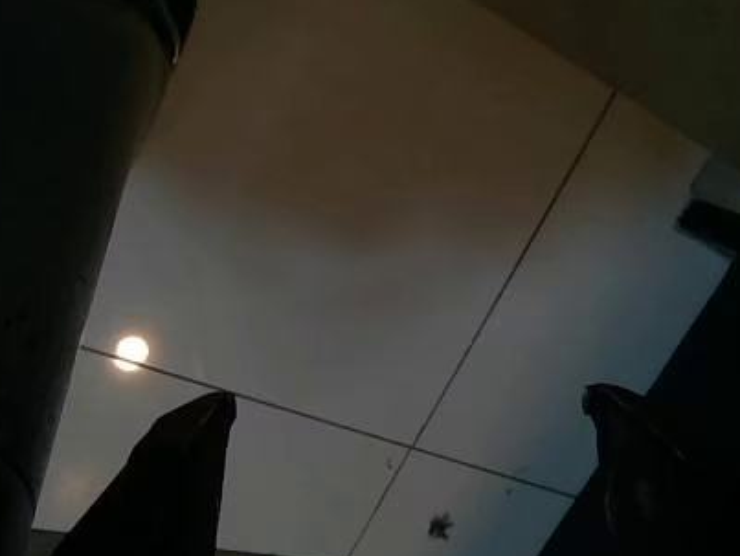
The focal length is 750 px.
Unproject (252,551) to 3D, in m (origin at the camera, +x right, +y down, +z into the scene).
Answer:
(-0.130, 0.302, 0.810)

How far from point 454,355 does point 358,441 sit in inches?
5.46

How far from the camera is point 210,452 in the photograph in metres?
0.097

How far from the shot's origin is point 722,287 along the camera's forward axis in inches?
33.26

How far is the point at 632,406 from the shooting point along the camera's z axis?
0.103 meters

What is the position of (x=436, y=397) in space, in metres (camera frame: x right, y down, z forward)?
(0.072, 0.128, 0.805)

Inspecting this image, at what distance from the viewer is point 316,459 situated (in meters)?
0.788

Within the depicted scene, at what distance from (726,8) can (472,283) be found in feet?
1.532

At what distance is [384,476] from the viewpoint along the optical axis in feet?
2.706

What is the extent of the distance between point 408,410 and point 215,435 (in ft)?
2.338

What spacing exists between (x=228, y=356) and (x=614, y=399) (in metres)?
0.630

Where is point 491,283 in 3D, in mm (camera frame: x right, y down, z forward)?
(126, 4, 769)

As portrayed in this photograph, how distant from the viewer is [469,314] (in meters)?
0.777

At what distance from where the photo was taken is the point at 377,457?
81.2 cm

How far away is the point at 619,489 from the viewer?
0.101 m

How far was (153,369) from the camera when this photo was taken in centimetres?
69.2
